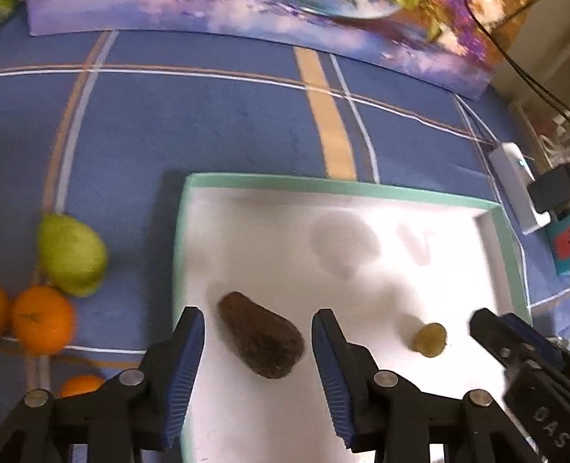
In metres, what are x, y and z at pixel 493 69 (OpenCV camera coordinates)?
(0.304, -0.227, 0.357)

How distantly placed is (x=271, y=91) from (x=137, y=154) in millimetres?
129

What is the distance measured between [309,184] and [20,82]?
10.43 inches

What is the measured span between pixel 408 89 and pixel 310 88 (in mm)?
145

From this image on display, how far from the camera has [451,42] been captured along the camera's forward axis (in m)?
0.322

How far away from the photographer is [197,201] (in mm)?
199

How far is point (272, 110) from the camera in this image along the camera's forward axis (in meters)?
0.257

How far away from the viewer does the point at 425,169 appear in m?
0.294

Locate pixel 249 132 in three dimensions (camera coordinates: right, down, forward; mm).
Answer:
(-26, -76, 240)

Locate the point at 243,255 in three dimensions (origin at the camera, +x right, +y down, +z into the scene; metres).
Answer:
(-0.026, 0.015, 0.204)

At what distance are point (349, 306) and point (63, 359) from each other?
0.184 metres

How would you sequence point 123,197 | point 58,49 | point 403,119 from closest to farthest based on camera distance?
point 123,197, point 58,49, point 403,119

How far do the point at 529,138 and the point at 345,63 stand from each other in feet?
1.321

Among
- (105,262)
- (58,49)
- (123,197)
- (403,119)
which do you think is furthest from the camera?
(403,119)

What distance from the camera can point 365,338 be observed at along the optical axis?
8.22 inches

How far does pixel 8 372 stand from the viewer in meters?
0.128

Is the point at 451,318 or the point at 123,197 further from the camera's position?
the point at 451,318

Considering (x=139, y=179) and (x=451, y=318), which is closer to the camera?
(x=139, y=179)

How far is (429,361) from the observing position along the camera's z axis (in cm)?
21.8

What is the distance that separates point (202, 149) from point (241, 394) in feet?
0.543

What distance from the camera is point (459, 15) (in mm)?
289

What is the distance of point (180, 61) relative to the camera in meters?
0.254

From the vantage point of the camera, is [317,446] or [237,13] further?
[237,13]
